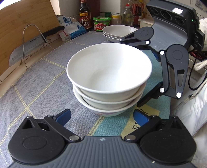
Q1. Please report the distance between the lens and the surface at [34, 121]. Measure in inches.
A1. 2.9 in.

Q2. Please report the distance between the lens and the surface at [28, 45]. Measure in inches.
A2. 10.3 in.

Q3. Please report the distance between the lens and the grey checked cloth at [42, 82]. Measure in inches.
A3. 8.8 in.

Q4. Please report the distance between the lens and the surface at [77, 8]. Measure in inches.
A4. 17.7 in.

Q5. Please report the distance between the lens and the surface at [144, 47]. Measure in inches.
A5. 6.5 in.

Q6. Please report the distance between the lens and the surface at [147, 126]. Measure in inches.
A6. 3.0 in.

